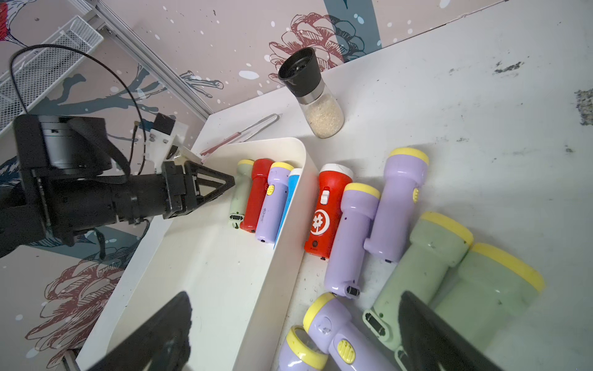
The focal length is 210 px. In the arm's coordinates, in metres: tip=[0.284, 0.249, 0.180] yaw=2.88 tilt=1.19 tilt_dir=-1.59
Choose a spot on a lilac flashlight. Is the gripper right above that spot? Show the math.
Lilac flashlight: at (406, 166)
Where the gripper would land: (370, 329)
Offset right in the picture ≈ 0.073 m
Offset up in the picture ≈ 0.142 m
Picture right, in the arm's axes = (cos(yaw), sin(yaw)) = (cos(2.88), sin(2.88)) = (-0.966, 0.259)
Picture up, in the arm's axes = (-sin(yaw), cos(yaw)) = (-0.259, -0.966)
Move = offset right × picture right + offset up × picture up = 0.073 × (-0.966, 0.259) + 0.142 × (-0.259, -0.966) = (-0.107, -0.118) m
New position = tip + move = (0.284, 0.249) + (-0.107, -0.118) = (0.177, 0.131) m
Distance to move = √((-0.107)² + (-0.118)²) = 0.159 m
Lined up (within 0.02 m)? 0.159 ≥ 0.02, so no
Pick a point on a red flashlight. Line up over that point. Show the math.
Red flashlight: at (262, 164)
Where the gripper would land: (370, 329)
Offset right in the picture ≈ -0.139 m
Offset up in the picture ≈ 0.236 m
Picture right, in the arm's axes = (cos(yaw), sin(yaw)) = (cos(2.88), sin(2.88)) = (-0.966, 0.259)
Picture up, in the arm's axes = (-sin(yaw), cos(yaw)) = (-0.259, -0.966)
Move = offset right × picture right + offset up × picture up = -0.139 × (-0.966, 0.259) + 0.236 × (-0.259, -0.966) = (0.073, -0.264) m
New position = tip + move = (0.284, 0.249) + (0.073, -0.264) = (0.357, -0.015) m
Distance to move = √(0.073² + (-0.264)²) = 0.274 m
Lined up before moving (within 0.02 m)? 0.274 ≥ 0.02, so no
